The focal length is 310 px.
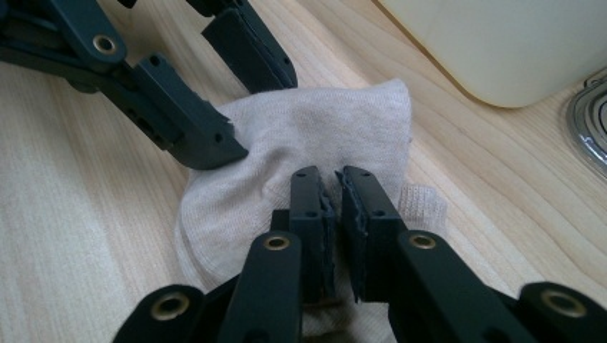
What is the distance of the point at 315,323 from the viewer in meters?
0.09

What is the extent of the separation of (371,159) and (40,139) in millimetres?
129

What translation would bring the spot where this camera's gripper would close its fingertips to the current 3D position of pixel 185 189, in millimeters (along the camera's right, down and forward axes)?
(-54, 0, 6)

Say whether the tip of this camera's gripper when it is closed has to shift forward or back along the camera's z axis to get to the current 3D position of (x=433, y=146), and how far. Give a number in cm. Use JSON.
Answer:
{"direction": "forward", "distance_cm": 2.8}

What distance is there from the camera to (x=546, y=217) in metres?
0.13

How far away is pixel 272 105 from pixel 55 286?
0.09m

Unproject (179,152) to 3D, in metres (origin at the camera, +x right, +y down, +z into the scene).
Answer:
(-0.041, -0.006, 0.104)

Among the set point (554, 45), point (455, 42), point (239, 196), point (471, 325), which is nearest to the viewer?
point (471, 325)

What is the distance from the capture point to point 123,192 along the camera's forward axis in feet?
0.38

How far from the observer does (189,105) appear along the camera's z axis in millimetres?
97

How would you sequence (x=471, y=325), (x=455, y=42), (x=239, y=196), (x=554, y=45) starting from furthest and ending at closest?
(x=455, y=42) → (x=554, y=45) → (x=239, y=196) → (x=471, y=325)

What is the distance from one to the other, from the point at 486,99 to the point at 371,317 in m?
0.12

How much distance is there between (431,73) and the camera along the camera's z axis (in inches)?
6.42

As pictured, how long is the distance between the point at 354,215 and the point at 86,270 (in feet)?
0.30

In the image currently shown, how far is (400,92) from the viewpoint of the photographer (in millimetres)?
98

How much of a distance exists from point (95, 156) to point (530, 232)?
177 mm

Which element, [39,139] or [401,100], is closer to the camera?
[401,100]

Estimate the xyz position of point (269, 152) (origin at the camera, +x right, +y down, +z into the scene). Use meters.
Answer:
(-0.010, -0.006, 0.092)

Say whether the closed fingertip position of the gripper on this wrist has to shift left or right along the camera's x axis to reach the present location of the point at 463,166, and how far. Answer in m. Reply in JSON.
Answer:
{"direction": "right", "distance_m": 0.062}

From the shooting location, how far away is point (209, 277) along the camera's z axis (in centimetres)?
8.7

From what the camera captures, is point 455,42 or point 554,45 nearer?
point 554,45

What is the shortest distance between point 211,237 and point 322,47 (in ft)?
0.39

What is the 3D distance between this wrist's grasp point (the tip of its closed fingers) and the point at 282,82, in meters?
0.05

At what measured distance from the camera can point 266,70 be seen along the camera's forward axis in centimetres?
12.7

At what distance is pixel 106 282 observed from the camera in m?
0.10

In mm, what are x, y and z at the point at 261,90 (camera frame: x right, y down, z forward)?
(-18, -35, 134)
